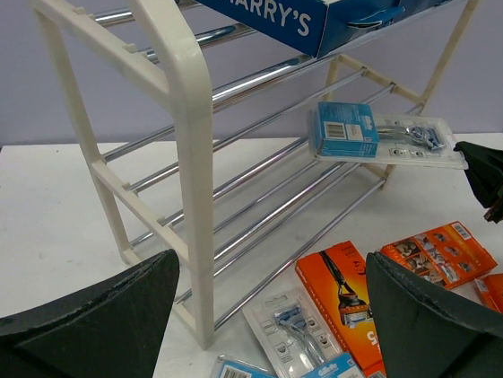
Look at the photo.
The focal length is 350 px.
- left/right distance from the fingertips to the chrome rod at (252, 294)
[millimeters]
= 44 left
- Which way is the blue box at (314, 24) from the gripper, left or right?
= right
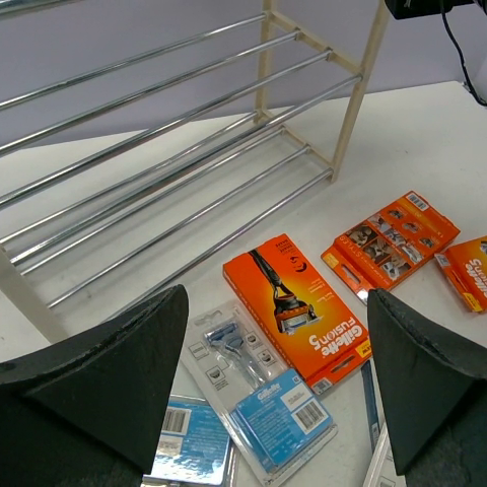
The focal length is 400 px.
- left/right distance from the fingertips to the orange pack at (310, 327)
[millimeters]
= 25 right
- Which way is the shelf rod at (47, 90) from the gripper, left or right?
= left
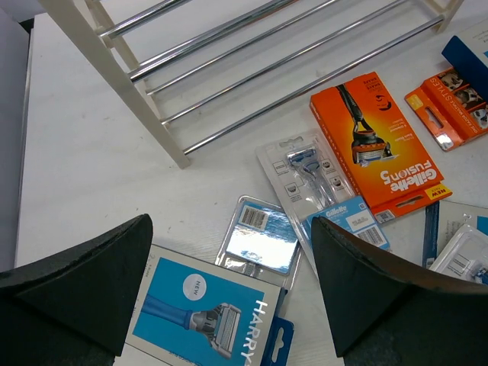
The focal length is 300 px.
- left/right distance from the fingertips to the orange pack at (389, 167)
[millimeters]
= 187 right
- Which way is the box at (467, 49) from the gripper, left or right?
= right
